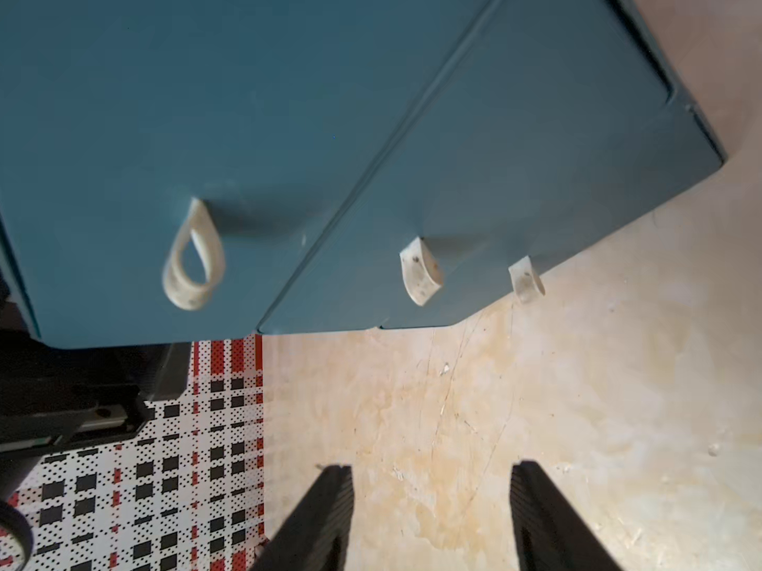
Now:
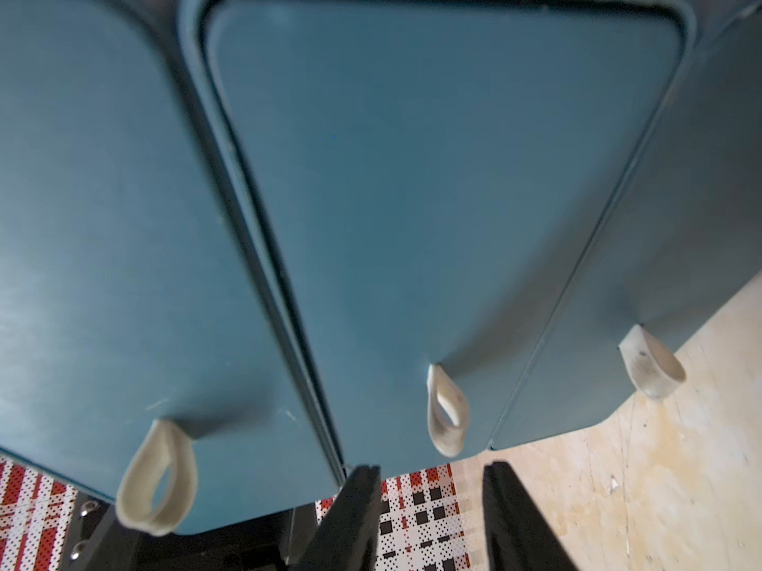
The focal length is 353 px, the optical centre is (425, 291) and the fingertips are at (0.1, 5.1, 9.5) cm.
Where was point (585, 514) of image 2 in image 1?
[413, 391]
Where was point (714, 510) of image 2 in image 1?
[513, 381]
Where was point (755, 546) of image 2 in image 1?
[529, 399]
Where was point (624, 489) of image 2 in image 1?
[452, 371]
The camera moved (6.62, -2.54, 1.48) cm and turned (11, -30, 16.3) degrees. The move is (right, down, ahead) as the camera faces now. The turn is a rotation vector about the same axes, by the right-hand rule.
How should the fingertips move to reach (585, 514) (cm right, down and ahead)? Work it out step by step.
Match in image 1: (413, 391)
Lens distortion: small
Without the rotation = (413, 391) rotated by (-11, 30, -16.3) degrees = (670, 462)
Shift in x = 670 − 585 = 85 px
Pixels from centre = 670 − 425 = 245 px
Depth = (focal length × move right − pixels from centre × move ahead) / shift = (353 × 6.62 − 245 × 1.48) / 85 = (2336.86 − 362.6) / 85 = 1974.26 / 85 = 23.2 cm
Right of the camera ≈ 10.6 cm
Down from the camera ≈ 13.7 cm
Offset = (right, down, depth) − fingertips = (10.6, 13.7, 23.2) − (0.1, 5.1, 9.5) = (10.5, 8.6, 13.7) cm
Between the fingers? no
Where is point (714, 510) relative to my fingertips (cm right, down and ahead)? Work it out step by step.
Match in image 1: (513, 381)
Lens distortion: small
Without the rotation = (513, 381) rotated by (-11, 30, -16.3) degrees = (835, 433)
Shift in x = 835 − 714 = 121 px
Pixels from centre = 835 − 425 = 410 px
Depth = (focal length × move right − pixels from centre × move ahead) / shift = (353 × 6.62 − 410 × 1.48) / 121 = (2336.86 − 606.8) / 121 = 1730.06 / 121 = 14.3 cm
Right of the camera ≈ 11.8 cm
Down from the camera ≈ 8.3 cm
Offset = (right, down, depth) − fingertips = (11.8, 8.3, 14.3) − (0.1, 5.1, 9.5) = (11.7, 3.2, 4.8) cm
Between the fingers? no
